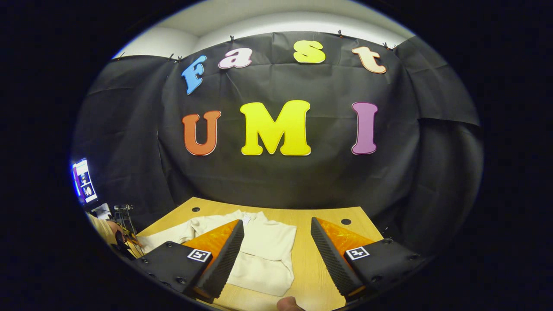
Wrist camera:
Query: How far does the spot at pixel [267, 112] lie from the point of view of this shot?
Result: 69.6 cm, roughly.
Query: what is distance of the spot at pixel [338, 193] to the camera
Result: The depth is 73.5 cm.
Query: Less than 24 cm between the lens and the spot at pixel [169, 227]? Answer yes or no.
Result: No
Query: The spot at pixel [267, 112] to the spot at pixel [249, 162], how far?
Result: It's about 32.6 cm.
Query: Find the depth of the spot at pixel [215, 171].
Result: Somewhere near 81.3 cm.
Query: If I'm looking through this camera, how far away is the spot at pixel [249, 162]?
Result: It's 76.0 cm away.
